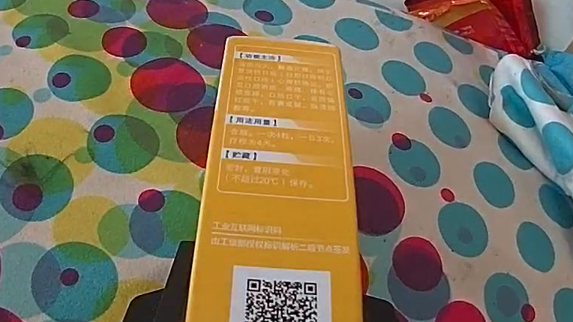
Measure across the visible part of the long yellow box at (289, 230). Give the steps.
Physical size ≈ 2.9 cm
Endpoints: (197, 230), (356, 230)
Size in pixels = 356 - 197 = 159 px
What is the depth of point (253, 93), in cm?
10.4
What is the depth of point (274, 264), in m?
0.078
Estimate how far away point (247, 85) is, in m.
0.106
